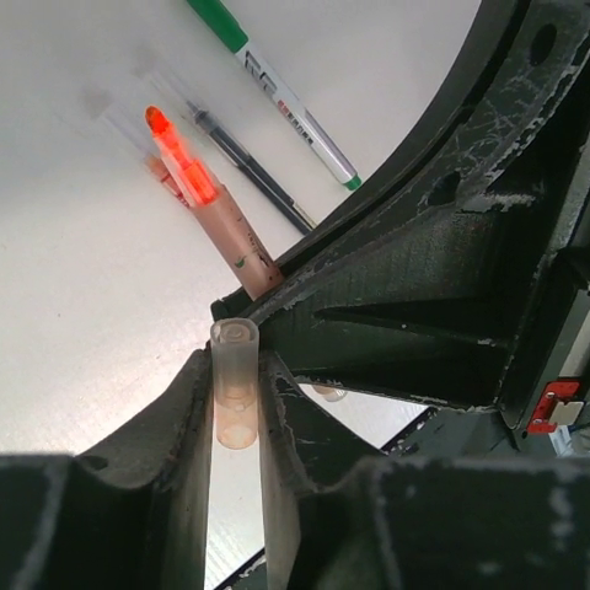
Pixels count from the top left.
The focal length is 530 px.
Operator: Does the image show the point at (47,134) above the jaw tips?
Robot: yes
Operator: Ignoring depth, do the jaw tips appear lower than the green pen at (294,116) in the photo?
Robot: yes
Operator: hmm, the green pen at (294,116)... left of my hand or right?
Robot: right
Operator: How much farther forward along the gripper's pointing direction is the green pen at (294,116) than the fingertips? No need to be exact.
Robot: 17 cm
